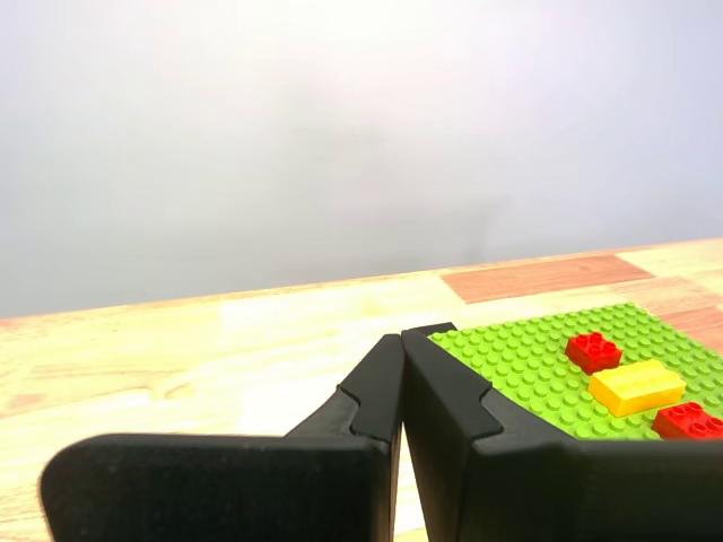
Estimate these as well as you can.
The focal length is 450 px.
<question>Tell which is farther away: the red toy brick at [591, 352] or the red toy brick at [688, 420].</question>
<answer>The red toy brick at [591, 352].</answer>
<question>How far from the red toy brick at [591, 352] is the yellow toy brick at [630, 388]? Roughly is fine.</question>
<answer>Roughly 50 millimetres.</answer>
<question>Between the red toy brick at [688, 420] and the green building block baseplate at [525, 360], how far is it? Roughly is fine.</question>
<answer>Roughly 123 millimetres.</answer>
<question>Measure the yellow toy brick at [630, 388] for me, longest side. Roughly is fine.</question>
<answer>Roughly 69 millimetres.</answer>
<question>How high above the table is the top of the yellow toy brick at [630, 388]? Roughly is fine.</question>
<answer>Roughly 23 millimetres.</answer>
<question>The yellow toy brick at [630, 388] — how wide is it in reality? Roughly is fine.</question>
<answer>Roughly 38 millimetres.</answer>
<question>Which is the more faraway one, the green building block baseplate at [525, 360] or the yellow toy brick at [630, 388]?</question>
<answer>The green building block baseplate.</answer>
